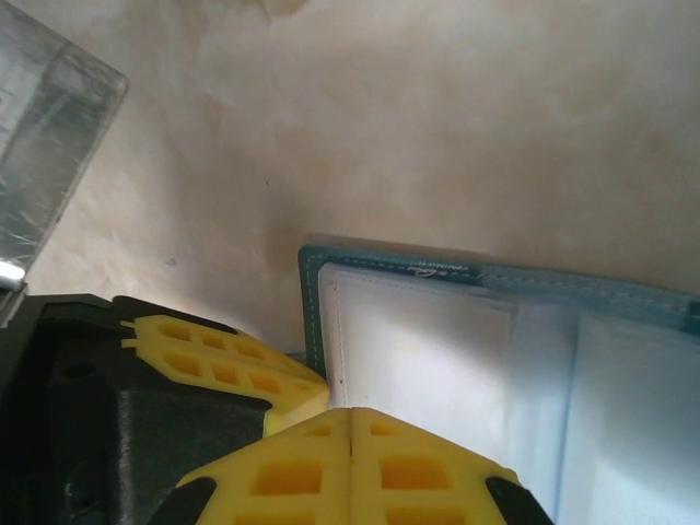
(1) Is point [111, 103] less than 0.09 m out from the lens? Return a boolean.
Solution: true
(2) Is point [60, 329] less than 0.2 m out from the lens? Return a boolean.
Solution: true
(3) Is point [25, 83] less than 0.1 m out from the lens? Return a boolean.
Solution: true
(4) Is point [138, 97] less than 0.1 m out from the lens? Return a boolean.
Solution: false
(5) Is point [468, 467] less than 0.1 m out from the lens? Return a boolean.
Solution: true
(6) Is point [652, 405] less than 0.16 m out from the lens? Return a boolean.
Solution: true
